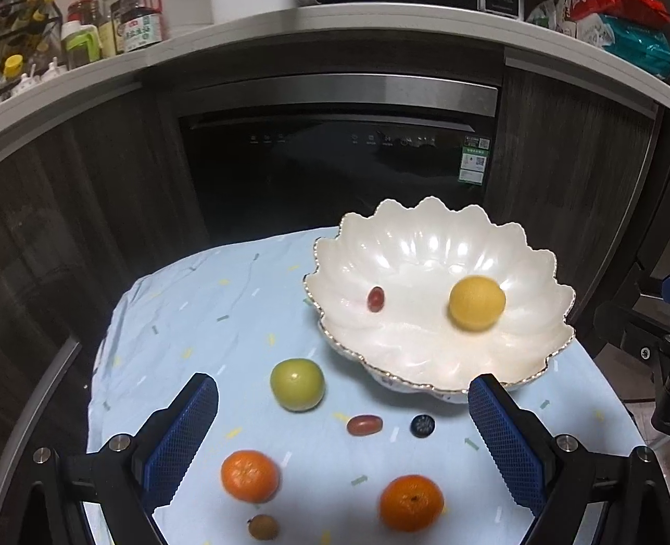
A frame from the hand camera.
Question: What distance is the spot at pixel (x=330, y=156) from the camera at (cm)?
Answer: 54.4 centimeters.

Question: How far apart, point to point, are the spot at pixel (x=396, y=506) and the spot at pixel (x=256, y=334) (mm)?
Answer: 232 millimeters.

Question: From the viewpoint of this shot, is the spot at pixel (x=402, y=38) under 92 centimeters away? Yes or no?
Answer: Yes.

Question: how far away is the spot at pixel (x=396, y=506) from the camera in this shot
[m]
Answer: 0.177 meters.

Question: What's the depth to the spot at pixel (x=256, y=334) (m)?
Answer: 0.344 meters.

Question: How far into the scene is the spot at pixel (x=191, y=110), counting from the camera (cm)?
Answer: 52.8 centimeters.

